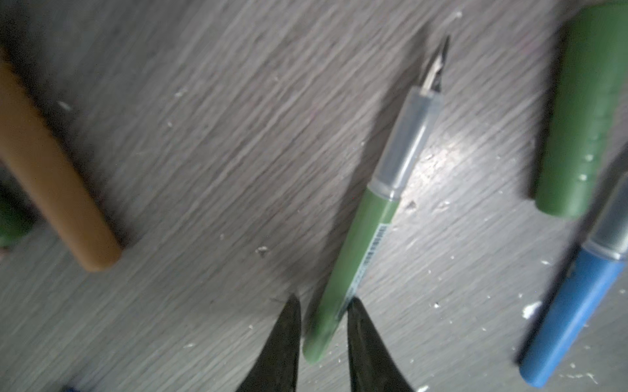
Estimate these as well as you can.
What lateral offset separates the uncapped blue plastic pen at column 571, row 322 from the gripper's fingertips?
11 centimetres right

